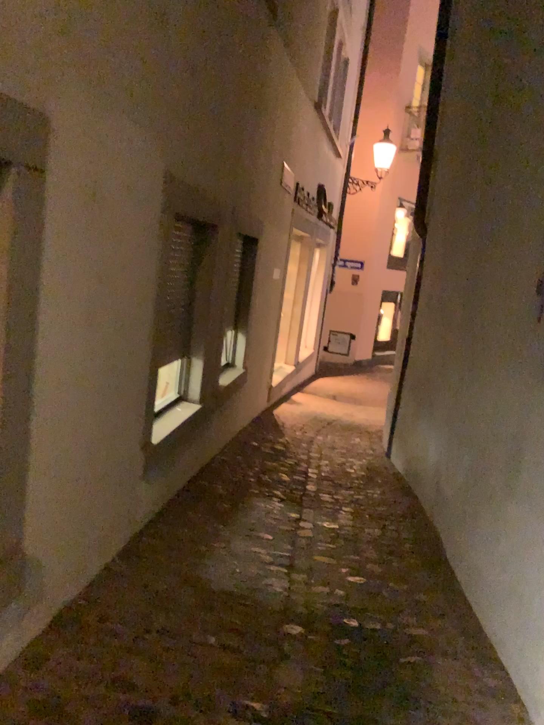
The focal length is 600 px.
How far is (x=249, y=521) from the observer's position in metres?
3.45

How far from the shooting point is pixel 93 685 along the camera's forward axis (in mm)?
1898

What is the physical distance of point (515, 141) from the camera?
3113mm

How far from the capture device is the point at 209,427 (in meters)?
4.45

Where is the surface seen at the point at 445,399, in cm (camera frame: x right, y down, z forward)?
(113, 29, 391)

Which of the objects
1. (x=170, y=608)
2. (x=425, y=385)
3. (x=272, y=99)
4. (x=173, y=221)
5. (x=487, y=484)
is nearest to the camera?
(x=170, y=608)

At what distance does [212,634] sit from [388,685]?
26.1 inches

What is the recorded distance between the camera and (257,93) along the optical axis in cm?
439

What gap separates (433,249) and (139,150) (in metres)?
2.73

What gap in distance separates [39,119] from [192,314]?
218 cm

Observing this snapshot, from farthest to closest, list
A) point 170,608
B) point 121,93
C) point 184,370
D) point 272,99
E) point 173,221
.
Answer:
point 272,99 → point 184,370 → point 173,221 → point 170,608 → point 121,93

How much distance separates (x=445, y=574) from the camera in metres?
3.00

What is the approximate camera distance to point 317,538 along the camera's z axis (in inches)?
131

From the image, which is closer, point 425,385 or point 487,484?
point 487,484

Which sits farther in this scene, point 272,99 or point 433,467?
point 272,99

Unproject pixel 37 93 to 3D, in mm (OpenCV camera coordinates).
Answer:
(-639, -712, 1638)

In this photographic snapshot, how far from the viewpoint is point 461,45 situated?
4176mm

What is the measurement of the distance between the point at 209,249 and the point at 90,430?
184 cm

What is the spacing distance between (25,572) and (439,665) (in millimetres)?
1524

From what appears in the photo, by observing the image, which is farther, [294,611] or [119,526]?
[119,526]

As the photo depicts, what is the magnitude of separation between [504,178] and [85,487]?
2.61 m

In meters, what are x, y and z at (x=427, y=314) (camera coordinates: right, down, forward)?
(1.22, -0.31, 4.66)

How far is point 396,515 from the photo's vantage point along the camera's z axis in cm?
383
